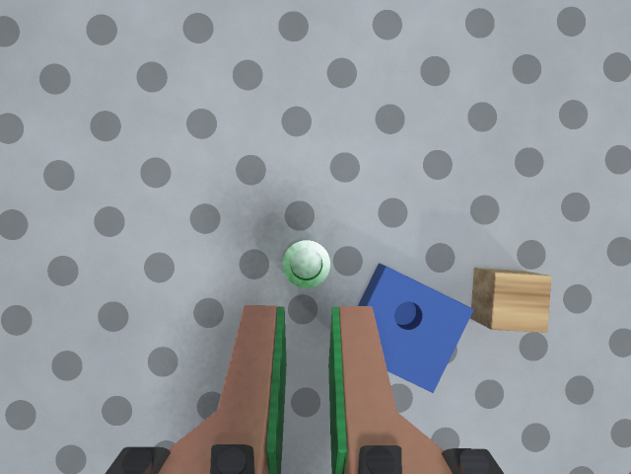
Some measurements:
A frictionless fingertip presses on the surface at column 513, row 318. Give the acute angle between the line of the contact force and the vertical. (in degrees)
0 deg

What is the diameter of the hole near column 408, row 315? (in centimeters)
2 cm

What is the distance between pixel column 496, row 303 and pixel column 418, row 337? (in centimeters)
5 cm

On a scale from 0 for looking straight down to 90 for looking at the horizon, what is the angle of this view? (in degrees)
2 deg

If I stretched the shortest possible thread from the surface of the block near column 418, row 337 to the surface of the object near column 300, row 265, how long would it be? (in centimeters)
3 cm

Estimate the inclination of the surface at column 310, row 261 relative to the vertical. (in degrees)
90 deg

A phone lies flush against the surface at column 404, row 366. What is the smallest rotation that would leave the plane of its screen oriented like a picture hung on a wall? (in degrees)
90 deg

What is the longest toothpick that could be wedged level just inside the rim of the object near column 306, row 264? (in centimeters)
2 cm

